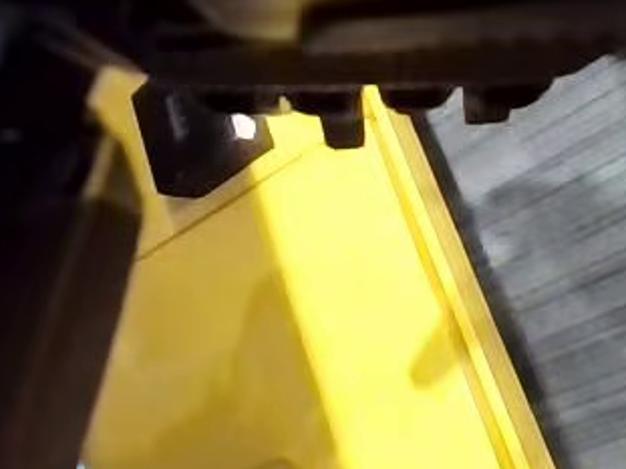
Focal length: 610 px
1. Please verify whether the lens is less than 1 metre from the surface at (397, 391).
yes
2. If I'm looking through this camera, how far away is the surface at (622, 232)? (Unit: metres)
approx. 0.604 metres
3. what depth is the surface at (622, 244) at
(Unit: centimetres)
approx. 60.4 centimetres
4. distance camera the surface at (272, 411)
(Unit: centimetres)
approx. 54.3 centimetres
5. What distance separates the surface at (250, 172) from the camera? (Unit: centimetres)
approx. 56.1 centimetres
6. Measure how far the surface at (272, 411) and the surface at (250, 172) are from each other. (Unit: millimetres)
approx. 217 millimetres
